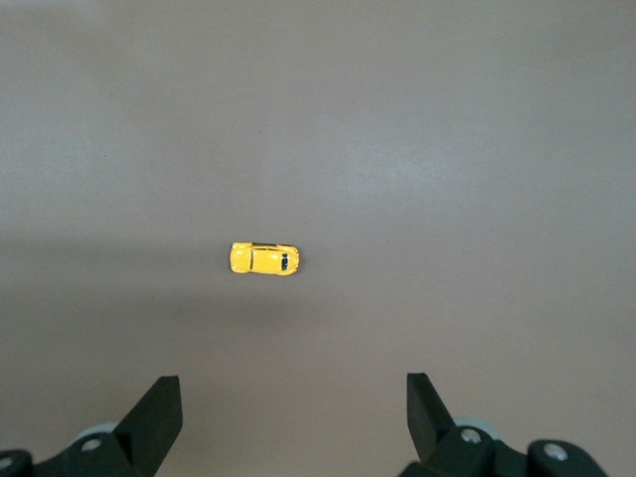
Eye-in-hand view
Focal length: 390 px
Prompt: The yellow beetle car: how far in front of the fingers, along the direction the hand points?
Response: about 16.2in

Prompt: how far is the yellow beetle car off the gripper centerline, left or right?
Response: left 2.3in

